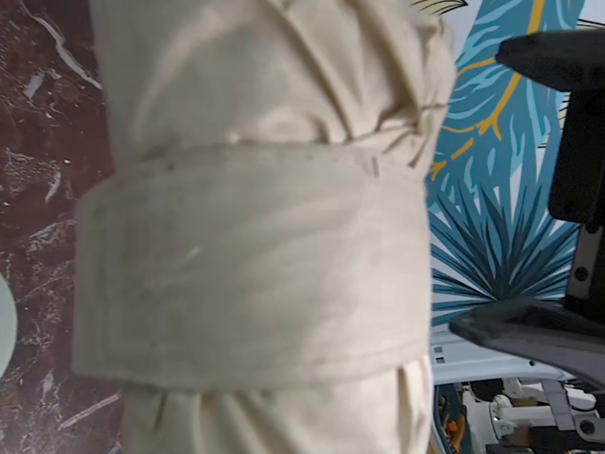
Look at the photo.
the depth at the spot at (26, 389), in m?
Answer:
About 0.307 metres from the camera.
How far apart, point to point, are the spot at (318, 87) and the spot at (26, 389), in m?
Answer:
About 0.343 metres apart.
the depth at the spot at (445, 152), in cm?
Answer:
Approximately 72.0 centimetres.
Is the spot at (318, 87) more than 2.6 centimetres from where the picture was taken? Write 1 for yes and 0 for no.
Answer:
1
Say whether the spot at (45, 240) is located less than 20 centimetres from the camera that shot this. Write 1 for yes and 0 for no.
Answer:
0
